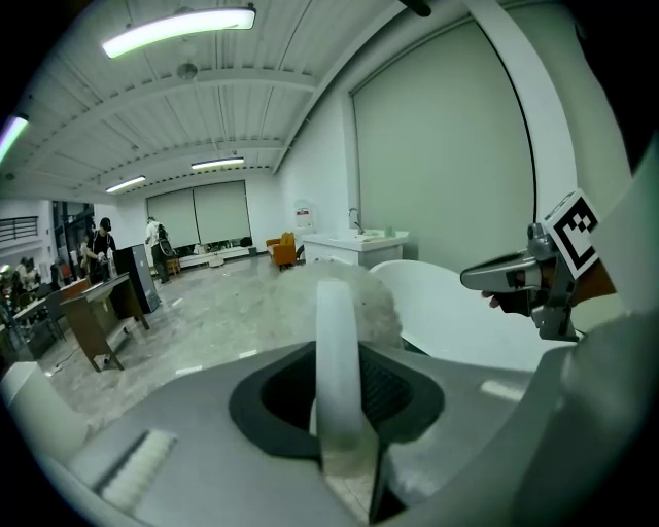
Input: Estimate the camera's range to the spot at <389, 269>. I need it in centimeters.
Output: I'd say 82.7 cm.
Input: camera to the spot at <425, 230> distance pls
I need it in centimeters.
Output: Maybe 105.0 cm.
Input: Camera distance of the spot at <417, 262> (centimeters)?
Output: Roughly 89.0 cm from the viewpoint.
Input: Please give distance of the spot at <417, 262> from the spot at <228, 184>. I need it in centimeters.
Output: That's roughly 493.3 cm.
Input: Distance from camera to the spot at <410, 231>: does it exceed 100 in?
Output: No.
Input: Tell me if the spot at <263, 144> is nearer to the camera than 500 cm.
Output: Yes.
